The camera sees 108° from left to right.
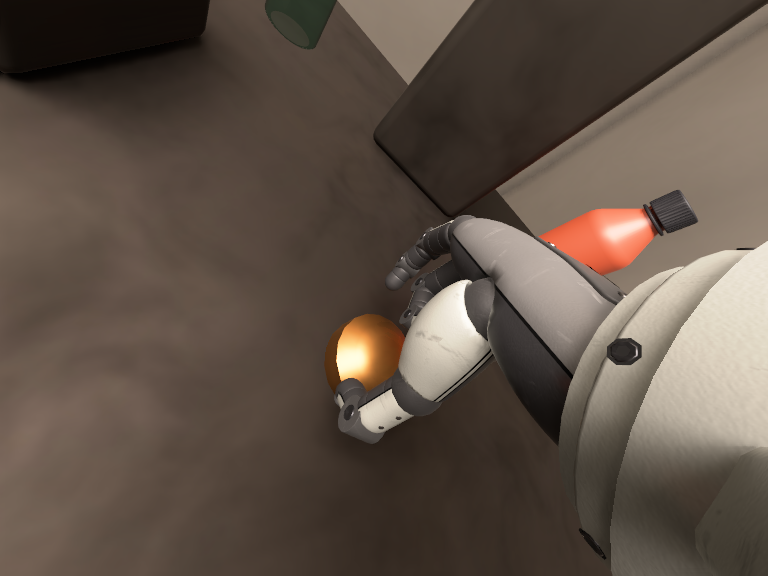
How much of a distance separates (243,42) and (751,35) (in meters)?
1.123

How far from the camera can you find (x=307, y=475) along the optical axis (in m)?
0.133

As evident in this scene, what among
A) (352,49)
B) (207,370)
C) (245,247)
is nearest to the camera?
(207,370)

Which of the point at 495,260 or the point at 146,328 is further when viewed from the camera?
the point at 146,328

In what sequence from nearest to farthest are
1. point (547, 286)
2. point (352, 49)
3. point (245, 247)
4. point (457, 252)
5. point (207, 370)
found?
point (547, 286), point (457, 252), point (207, 370), point (245, 247), point (352, 49)

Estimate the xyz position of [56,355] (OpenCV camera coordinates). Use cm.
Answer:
(-11.4, 2.4, 9.8)

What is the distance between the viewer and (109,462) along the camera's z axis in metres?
0.097

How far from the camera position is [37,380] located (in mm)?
93

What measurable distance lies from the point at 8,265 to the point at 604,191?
0.929m

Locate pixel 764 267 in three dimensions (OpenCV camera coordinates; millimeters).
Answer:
(43, -2, 32)

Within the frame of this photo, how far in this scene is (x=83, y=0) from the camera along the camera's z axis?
117 mm

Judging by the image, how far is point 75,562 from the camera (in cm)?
8.5

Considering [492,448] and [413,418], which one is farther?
[492,448]

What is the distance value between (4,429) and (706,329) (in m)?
0.166

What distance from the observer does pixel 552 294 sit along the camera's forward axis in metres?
0.060

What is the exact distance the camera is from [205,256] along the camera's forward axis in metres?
0.140

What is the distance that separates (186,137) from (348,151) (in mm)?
122

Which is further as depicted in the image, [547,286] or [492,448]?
[492,448]

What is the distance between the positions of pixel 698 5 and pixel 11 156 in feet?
1.116

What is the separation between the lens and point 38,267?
4.05 inches

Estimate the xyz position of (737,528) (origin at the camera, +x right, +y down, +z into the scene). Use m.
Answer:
(0.025, 0.017, 0.020)

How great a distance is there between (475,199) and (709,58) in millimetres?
962

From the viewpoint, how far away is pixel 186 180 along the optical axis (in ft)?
0.485
